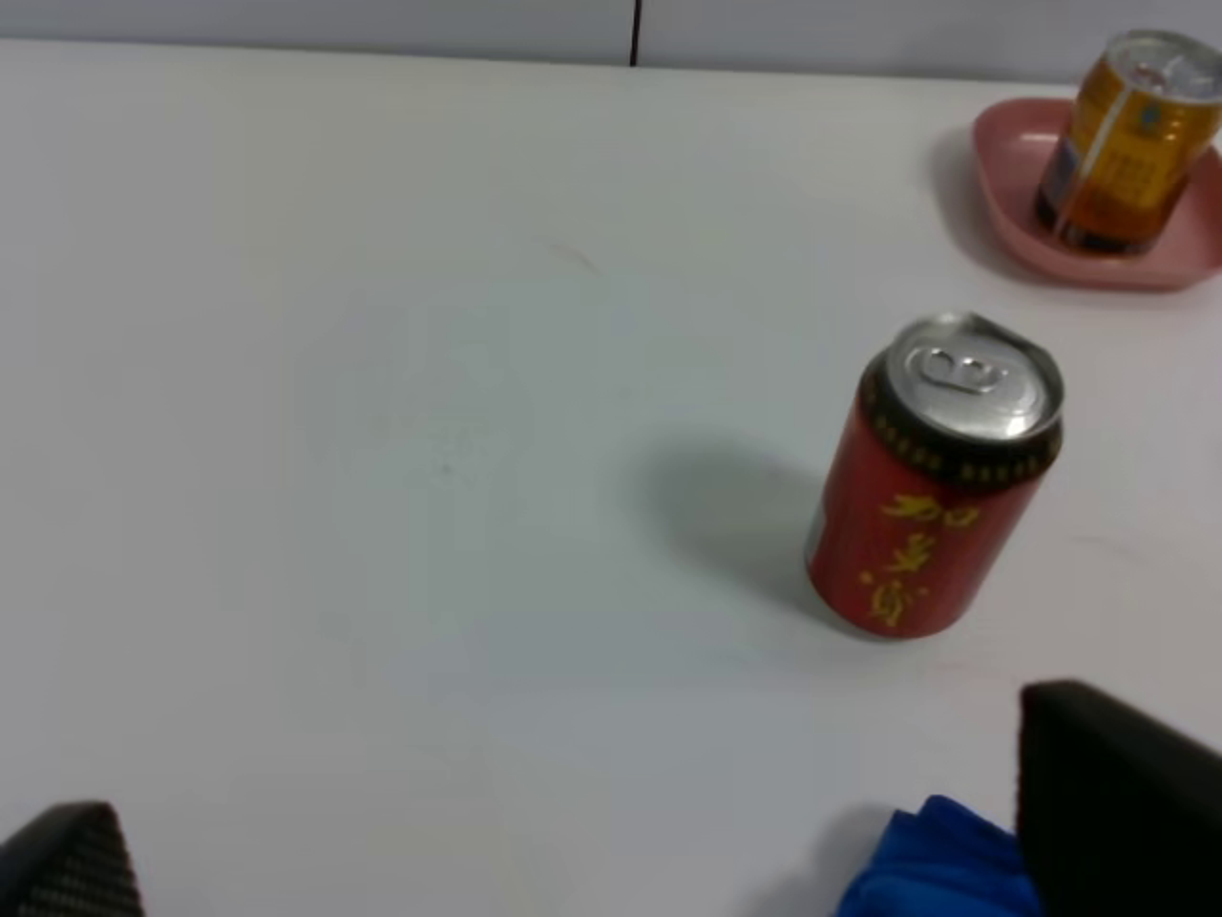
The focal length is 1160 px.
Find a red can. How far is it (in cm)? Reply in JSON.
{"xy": [936, 488], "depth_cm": 37.4}
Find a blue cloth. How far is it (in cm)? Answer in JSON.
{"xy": [936, 870], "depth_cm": 36.6}
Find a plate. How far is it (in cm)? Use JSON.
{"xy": [1003, 161], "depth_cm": 66.2}
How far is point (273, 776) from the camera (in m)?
0.395
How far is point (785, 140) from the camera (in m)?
0.664
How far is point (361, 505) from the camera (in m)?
0.474
